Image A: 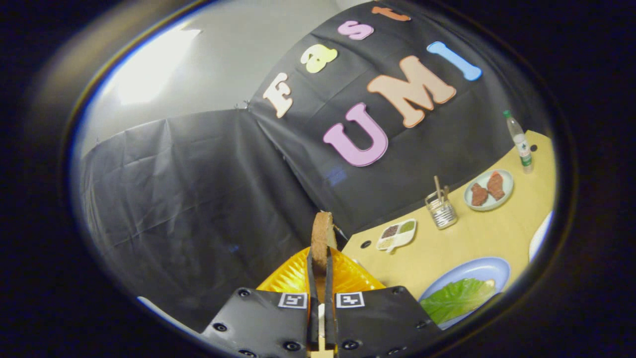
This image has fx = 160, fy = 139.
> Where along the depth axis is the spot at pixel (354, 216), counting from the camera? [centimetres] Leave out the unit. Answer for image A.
100.1
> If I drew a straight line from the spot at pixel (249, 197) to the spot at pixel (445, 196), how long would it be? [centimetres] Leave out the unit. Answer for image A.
84.3
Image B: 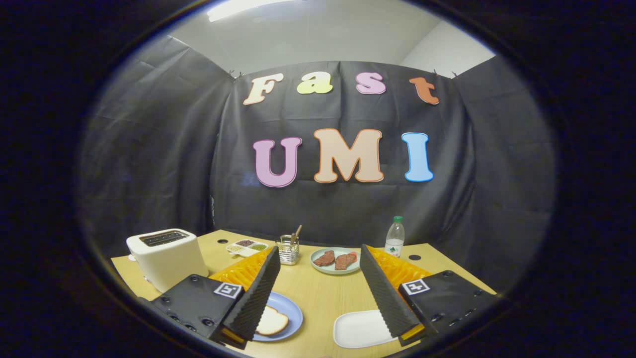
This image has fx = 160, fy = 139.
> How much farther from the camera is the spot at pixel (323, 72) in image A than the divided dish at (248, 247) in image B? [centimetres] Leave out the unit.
13.1
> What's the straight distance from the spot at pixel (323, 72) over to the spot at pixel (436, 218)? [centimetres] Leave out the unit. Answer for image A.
101.5
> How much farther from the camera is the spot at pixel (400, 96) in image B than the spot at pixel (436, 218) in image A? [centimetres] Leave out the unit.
39.1
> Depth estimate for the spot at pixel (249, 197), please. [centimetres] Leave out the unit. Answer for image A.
77.1
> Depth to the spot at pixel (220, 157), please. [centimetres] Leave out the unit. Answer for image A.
76.6
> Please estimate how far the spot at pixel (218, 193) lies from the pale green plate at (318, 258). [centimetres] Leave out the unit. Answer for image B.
82.7
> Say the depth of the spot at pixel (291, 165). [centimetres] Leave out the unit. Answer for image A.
108.2
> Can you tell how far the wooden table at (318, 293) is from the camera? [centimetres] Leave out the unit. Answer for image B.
36.8
